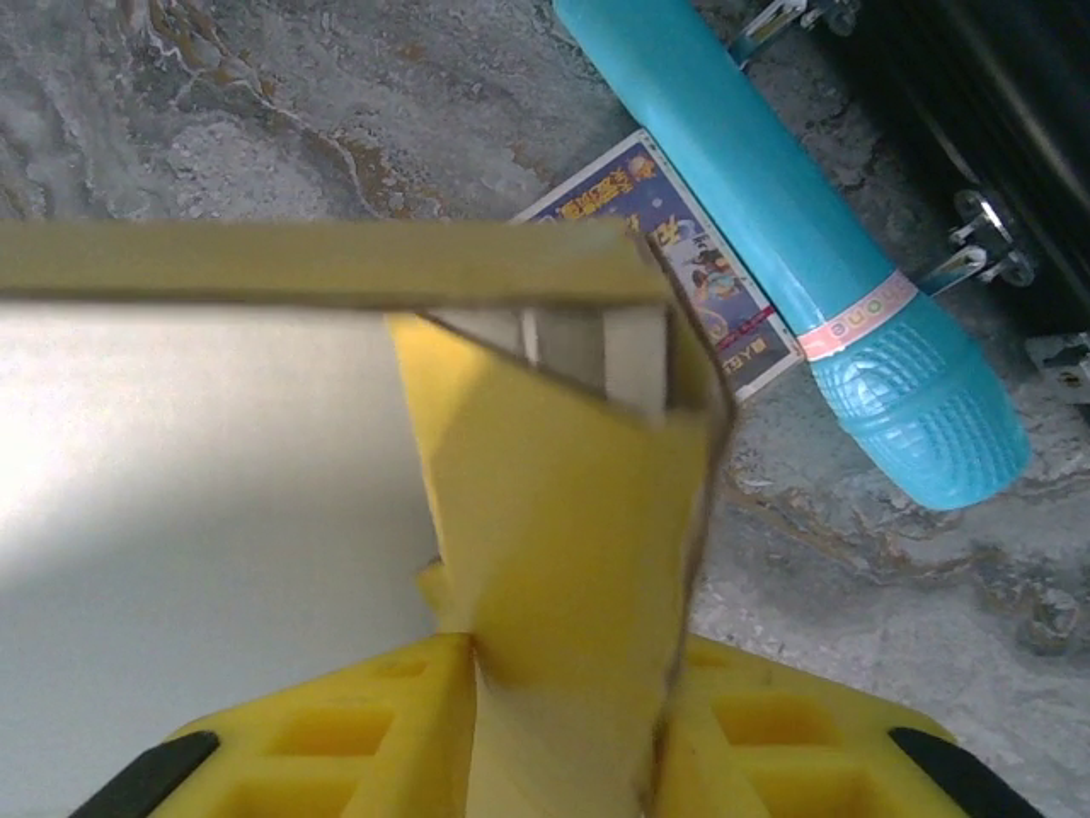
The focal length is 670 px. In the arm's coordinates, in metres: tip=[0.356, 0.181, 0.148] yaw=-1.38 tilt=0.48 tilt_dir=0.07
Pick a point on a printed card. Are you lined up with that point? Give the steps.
Printed card: at (673, 239)
Spot straight below the gripper: (554, 661)
Offset right in the picture: about 0.046 m
Offset up in the picture: about 0.092 m
Picture right, in the arm's axes = (cos(yaw), sin(yaw)) = (cos(-1.38), sin(-1.38)) = (0.190, -0.982)
Picture up, in the arm's axes = (-sin(yaw), cos(yaw)) = (0.982, 0.190)
Move = offset right * picture right + offset up * picture up = 0.046 * (0.190, -0.982) + 0.092 * (0.982, 0.190) = (0.099, -0.028) m
Target = tip + move = (0.356, 0.181) + (0.099, -0.028) = (0.455, 0.153) m
Length of the move = sqrt(0.099^2 + (-0.028)^2) = 0.103 m
Lined up (within 0.02 m)? 0.103 >= 0.02, so no
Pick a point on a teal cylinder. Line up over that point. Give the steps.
Teal cylinder: at (801, 256)
Spot straight below the gripper: (554, 661)
Offset right in the picture: about 0.081 m
Offset up in the picture: about 0.083 m
Picture right, in the arm's axes = (cos(yaw), sin(yaw)) = (cos(-1.38), sin(-1.38)) = (0.190, -0.982)
Picture up, in the arm's axes = (-sin(yaw), cos(yaw)) = (0.982, 0.190)
Move = offset right * picture right + offset up * picture up = 0.081 * (0.190, -0.982) + 0.083 * (0.982, 0.190) = (0.097, -0.064) m
Target = tip + move = (0.356, 0.181) + (0.097, -0.064) = (0.453, 0.117) m
Length of the move = sqrt(0.097^2 + (-0.064)^2) = 0.116 m
Lined up already (within 0.02 m)? 0.116 >= 0.02, so no
